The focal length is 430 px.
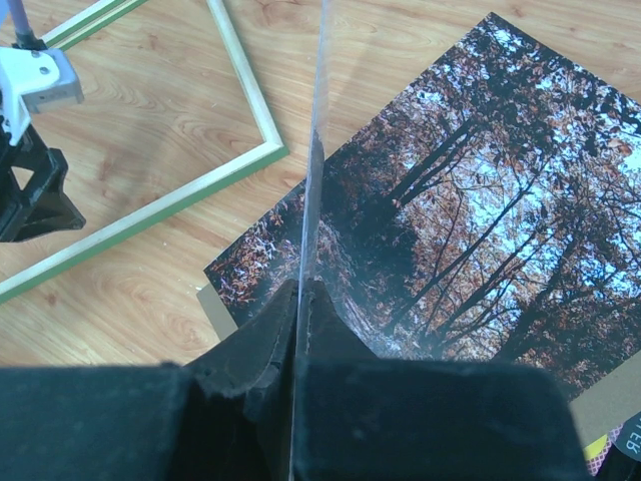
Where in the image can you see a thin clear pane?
(315, 120)

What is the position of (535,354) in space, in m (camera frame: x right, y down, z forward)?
(0.163, 0.086, 0.326)

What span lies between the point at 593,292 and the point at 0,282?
0.645 metres

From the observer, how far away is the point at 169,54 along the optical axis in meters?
0.548

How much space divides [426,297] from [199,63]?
396 mm

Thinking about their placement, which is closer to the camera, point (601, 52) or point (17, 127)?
point (17, 127)

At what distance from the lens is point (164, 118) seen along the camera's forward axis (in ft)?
1.726

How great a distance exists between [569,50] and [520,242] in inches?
8.42

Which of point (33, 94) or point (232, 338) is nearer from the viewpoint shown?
point (232, 338)

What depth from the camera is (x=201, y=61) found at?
1.743 feet

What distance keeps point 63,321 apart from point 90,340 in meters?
0.046

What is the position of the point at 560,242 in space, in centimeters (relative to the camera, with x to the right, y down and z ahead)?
(19.1, 0.1, 34.2)

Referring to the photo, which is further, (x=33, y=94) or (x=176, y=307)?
(x=176, y=307)

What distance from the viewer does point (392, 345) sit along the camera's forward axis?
14.59 inches

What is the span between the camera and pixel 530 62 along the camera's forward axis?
0.392 m

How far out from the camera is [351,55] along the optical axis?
1.572 ft

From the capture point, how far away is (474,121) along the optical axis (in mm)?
397

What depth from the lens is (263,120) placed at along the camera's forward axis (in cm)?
46.6
